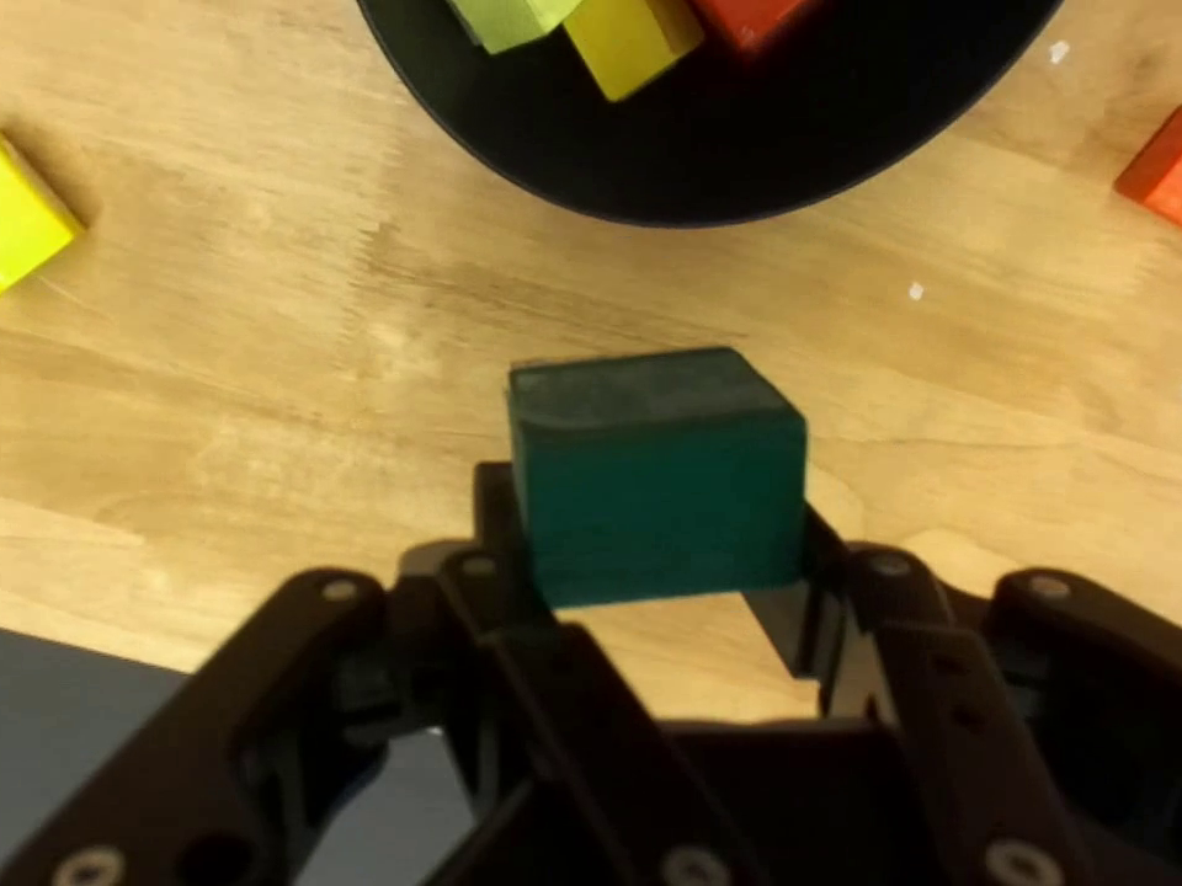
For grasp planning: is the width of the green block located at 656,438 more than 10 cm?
no
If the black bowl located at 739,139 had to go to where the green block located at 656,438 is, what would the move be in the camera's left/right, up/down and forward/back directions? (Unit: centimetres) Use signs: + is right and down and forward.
(-4.4, 8.1, -11.4)
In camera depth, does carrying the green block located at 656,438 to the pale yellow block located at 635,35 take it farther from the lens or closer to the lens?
farther
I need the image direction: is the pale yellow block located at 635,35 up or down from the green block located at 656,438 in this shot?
up
